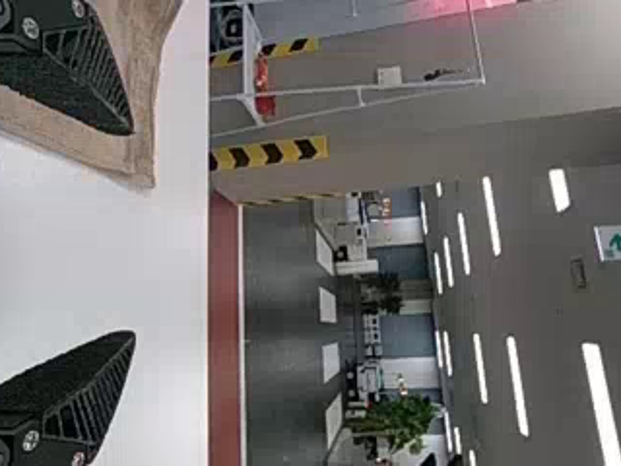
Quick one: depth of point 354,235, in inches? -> Roughly 368.2 in from the viewpoint.
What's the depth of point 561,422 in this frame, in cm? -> 437.3 cm or so.
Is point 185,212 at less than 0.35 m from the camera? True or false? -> false
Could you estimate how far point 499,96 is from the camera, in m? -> The camera is 2.116 m from point 499,96.
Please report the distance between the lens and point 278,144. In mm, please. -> Depth: 2305 mm.
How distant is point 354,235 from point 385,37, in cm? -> Approximately 713.9 cm.
